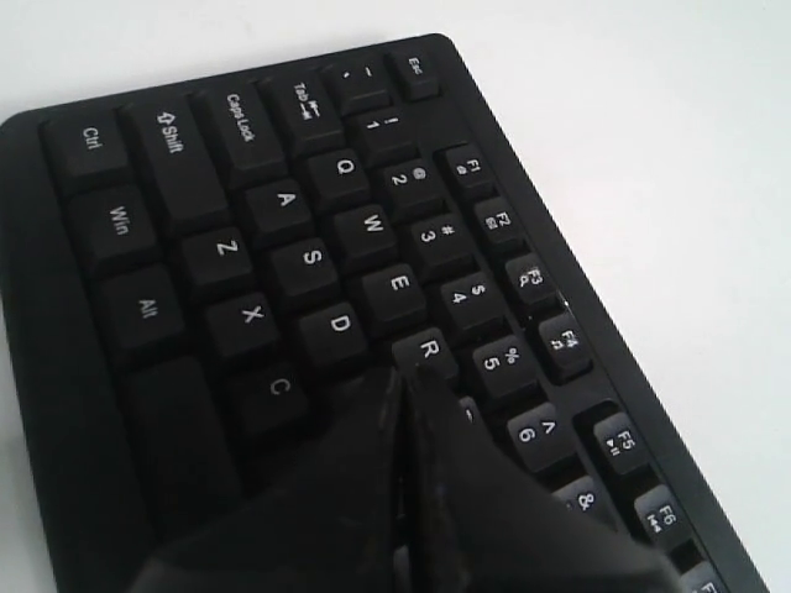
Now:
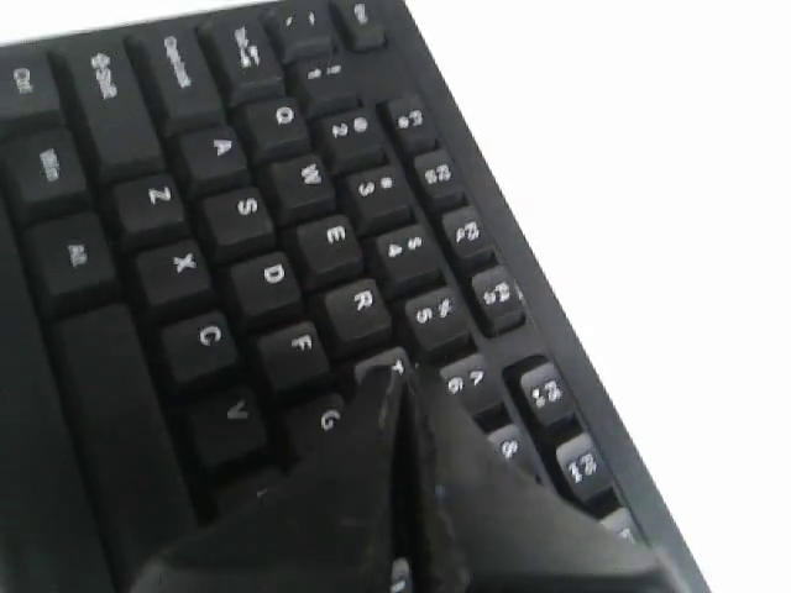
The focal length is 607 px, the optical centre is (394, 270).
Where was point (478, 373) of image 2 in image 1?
[550, 423]
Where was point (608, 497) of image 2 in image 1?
[690, 549]
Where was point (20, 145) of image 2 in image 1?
[91, 201]
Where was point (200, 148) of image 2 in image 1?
[265, 201]
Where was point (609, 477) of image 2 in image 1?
[689, 529]
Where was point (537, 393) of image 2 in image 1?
[611, 443]
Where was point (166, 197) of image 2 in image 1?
[233, 249]
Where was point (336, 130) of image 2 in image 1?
[396, 180]
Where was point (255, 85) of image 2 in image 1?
[315, 138]
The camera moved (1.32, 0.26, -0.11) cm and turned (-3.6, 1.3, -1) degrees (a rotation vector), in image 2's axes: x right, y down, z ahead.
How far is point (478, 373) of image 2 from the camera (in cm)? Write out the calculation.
Same point in image 1: (550, 423)
Lens distortion: small
Without the rotation = (550, 423) rotated by (3.6, -1.3, 1) degrees = (531, 385)
Disparity in x = 531 - 478 = 53 px
Pixels from centre = 531 - 394 = 137 px
Depth = (focal length · move right - pixels from centre · move ahead) / disparity = (607 · 1.32 - 137 · (-0.11)) / 53 = (801.24 - (-15.07)) / 53 = 816.31 / 53 = 15.4 cm
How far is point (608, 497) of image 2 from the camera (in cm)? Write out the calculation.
Same point in image 1: (690, 549)
Lens distortion: small
Without the rotation = (690, 549) rotated by (3.6, -1.3, 1) degrees = (661, 506)
Disparity in x = 661 - 608 = 53 px
Pixels from centre = 661 - 394 = 267 px
Depth = (focal length · move right - pixels from centre · move ahead) / disparity = (607 · 1.32 - 267 · (-0.11)) / 53 = (801.24 - (-29.37)) / 53 = 830.61 / 53 = 15.7 cm
